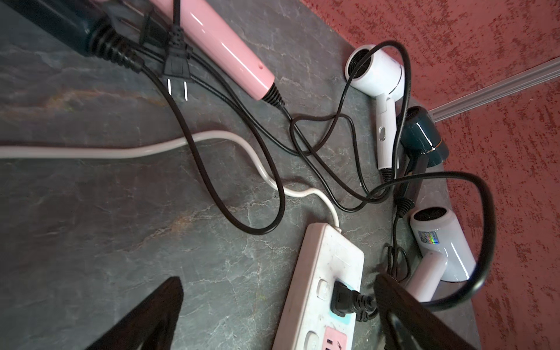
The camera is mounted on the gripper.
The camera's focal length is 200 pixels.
Operator: Side of the smooth pink plastic blow dryer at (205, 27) with respect to the end effector: left or right?
Robot: Left.
Operator: Tell me how far into the scene the smooth pink plastic blow dryer sits, measured from the camera.
Robot: I'd say 173 millimeters.
